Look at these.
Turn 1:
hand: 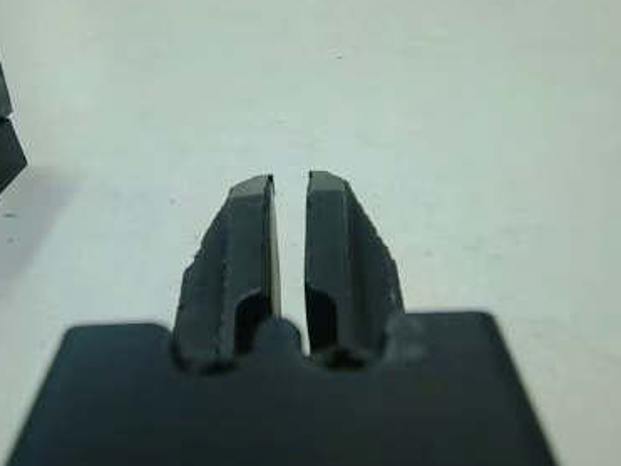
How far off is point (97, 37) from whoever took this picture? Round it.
In camera coordinates, point (97, 37) has a depth of 31 cm.

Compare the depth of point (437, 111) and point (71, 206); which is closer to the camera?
From the camera's viewpoint, the closer of point (437, 111) and point (71, 206) is point (71, 206).

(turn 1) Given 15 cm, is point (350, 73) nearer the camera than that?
Nope.

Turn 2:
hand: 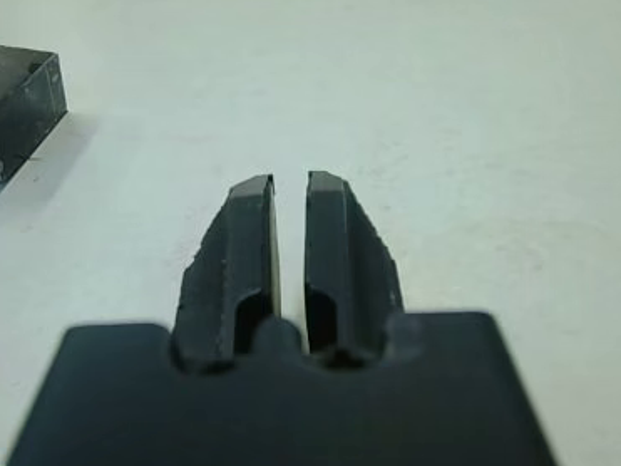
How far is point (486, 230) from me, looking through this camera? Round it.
The distance from the camera to point (486, 230) comes out to 14 cm.

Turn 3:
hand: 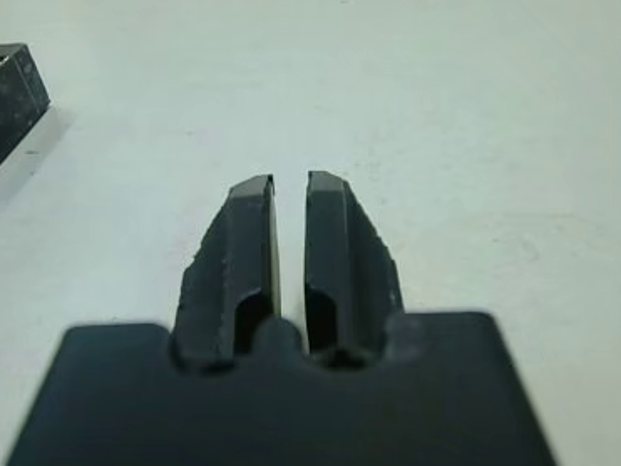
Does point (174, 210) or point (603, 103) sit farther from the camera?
Between point (174, 210) and point (603, 103), the object deeper in the scene is point (603, 103).

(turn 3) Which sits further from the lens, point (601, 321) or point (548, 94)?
In terms of distance to the camera, between point (548, 94) and point (601, 321) the larger belongs to point (548, 94).

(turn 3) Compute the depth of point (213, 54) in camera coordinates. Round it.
Point (213, 54) is at a depth of 24 cm.

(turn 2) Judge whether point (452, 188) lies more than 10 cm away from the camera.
Yep.

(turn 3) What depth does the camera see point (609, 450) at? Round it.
The camera depth at point (609, 450) is 10 cm.

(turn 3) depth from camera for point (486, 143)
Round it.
From the look of it, point (486, 143) is 17 cm from the camera.

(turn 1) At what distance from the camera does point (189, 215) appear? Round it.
Point (189, 215) is at a depth of 18 cm.

